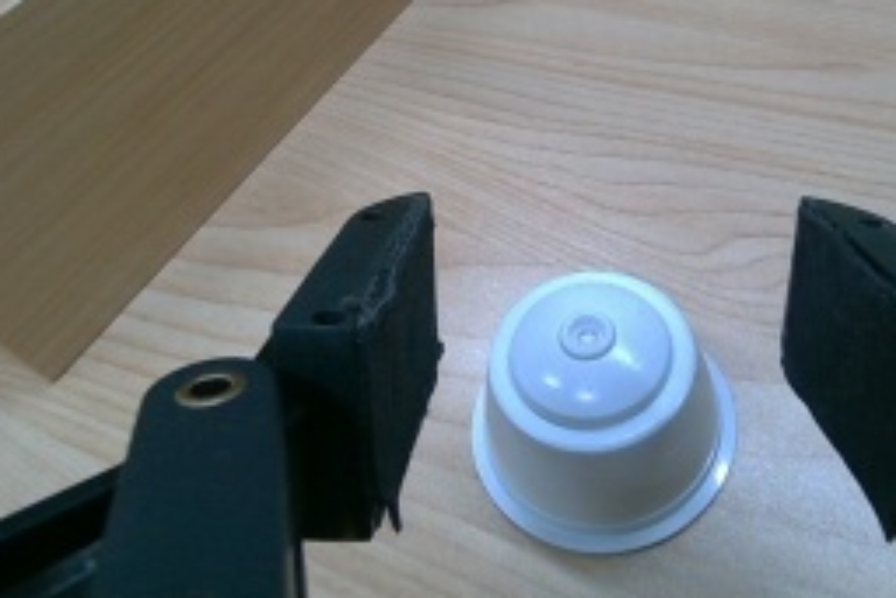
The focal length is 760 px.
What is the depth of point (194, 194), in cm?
20.3
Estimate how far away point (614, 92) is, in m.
0.22
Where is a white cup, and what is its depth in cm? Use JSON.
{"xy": [600, 424], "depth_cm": 12.7}
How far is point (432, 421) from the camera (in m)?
0.16
